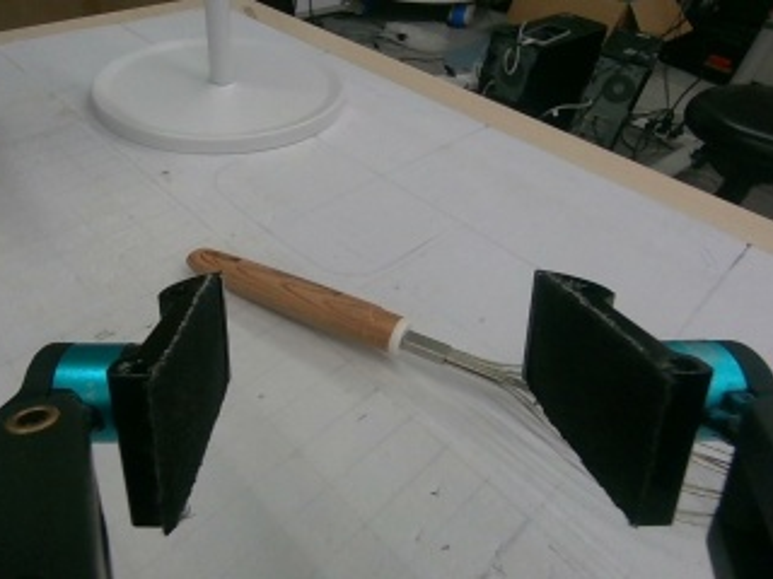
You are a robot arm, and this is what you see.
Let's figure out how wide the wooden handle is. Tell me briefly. 1.8cm
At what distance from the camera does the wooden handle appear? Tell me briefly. It's roughly 24.3cm from the lens.
